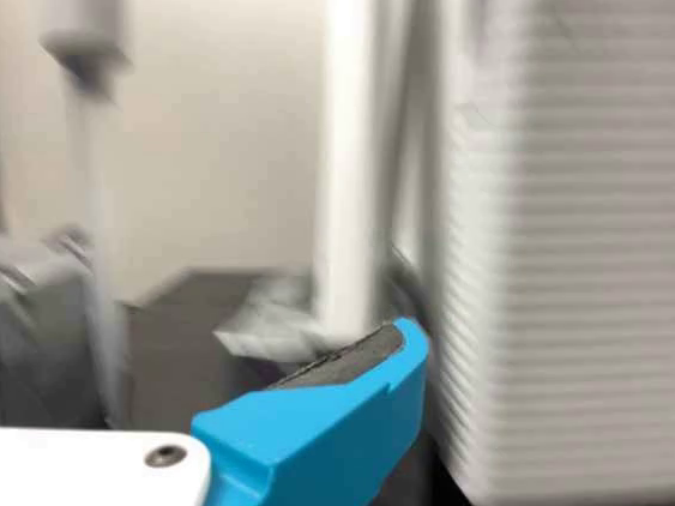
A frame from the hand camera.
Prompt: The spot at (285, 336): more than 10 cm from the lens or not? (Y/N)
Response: Y.

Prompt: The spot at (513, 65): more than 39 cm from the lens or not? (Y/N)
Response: N.

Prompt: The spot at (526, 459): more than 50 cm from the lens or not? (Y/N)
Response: N.

